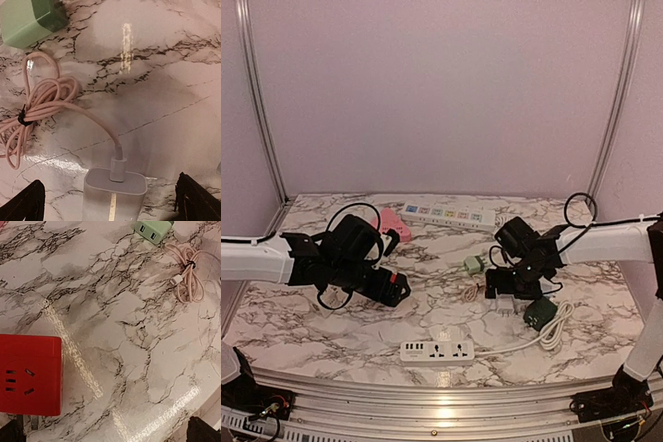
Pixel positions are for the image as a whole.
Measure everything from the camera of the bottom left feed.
- distance from camera to the spot at 143,441: 19 centimeters
- estimated 3D distance, the red cube socket at 22,374 to the spot at 1,222: 21 centimeters
- camera-to-spot at 56,427 distance: 18 centimeters
- viewer distance to the red cube socket at 22,374: 13 centimeters
